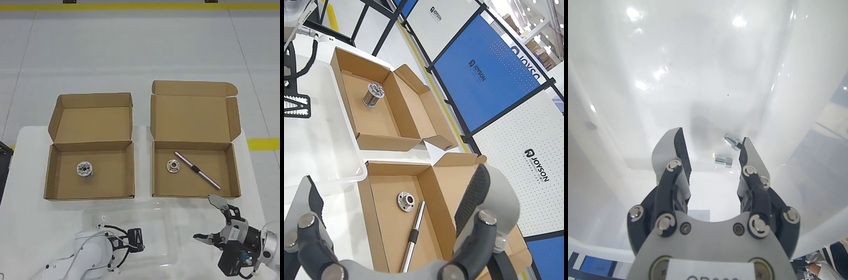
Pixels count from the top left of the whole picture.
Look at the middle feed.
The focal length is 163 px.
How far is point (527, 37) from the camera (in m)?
3.301
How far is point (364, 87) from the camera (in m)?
0.573
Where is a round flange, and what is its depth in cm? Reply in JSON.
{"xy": [405, 202], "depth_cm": 41.3}
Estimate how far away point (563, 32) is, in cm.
290.5
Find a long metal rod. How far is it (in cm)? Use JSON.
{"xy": [413, 236], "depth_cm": 37.1}
